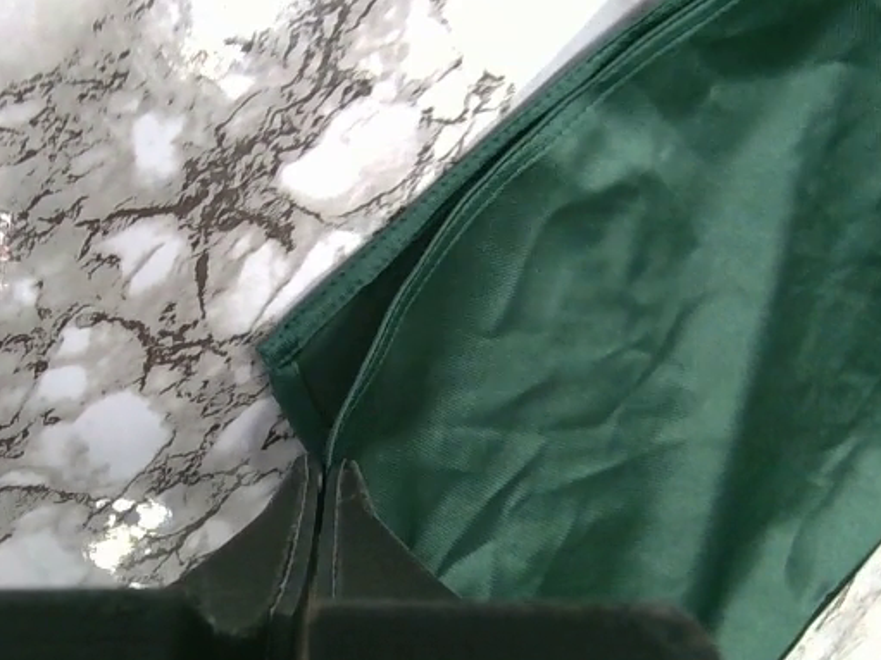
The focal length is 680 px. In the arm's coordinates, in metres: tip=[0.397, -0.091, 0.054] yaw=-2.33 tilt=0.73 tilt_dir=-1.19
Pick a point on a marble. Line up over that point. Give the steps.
Marble: at (78, 176)
Going straight down, the gripper lands at: (288, 436)
Error right in the picture ≈ -0.047 m
Error up in the picture ≈ 0.064 m
Picture right, in the arm's axes = (cos(yaw), sin(yaw)) = (cos(-2.33), sin(-2.33)) = (-0.688, -0.725)
Picture up, in the arm's axes = (-sin(yaw), cos(yaw)) = (0.725, -0.688)
Move = error right * picture right + error up * picture up = -0.047 * (-0.688, -0.725) + 0.064 * (0.725, -0.688) = (0.079, -0.010) m
New position = tip + move = (0.397, -0.091) + (0.079, -0.010) = (0.476, -0.101) m
Distance to move = sqrt(0.079^2 + (-0.010)^2) = 0.080 m
Lined up to begin with (within 0.02 m)? 0.080 >= 0.02, so no
